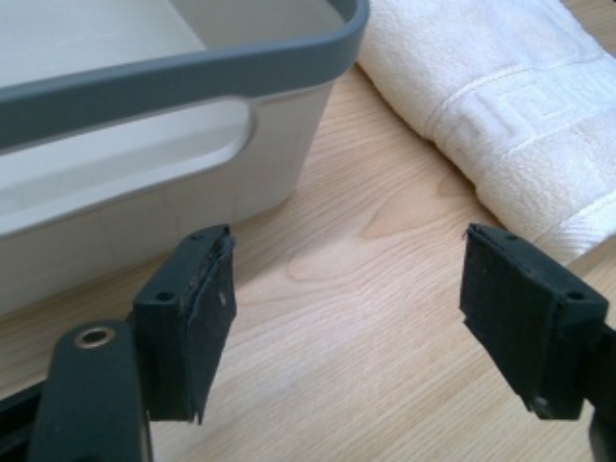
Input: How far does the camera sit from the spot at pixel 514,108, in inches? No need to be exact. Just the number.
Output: 8
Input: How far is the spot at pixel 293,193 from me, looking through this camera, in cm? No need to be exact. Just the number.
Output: 21
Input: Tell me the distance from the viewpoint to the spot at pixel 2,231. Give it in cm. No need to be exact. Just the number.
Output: 11
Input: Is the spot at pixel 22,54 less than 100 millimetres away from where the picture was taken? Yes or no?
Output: no
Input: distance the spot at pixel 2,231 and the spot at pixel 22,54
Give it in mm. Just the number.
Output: 163
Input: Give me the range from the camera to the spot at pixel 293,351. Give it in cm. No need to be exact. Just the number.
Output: 16
